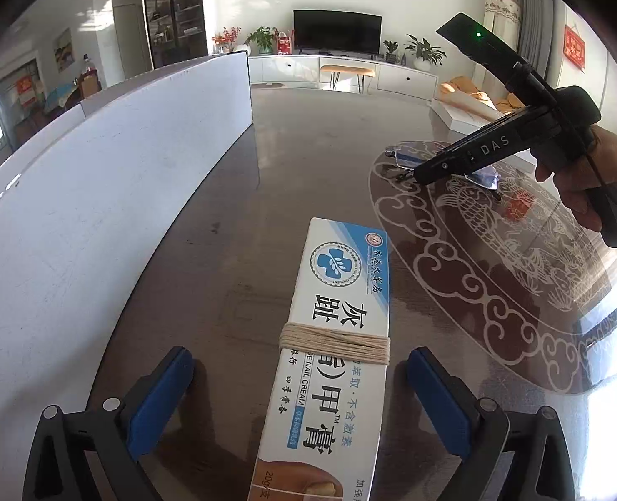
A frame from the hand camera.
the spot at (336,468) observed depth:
5.9 centimeters.
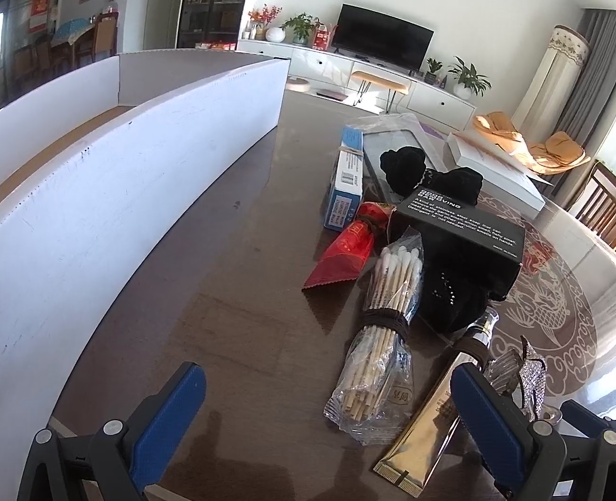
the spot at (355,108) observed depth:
54.5 centimeters.
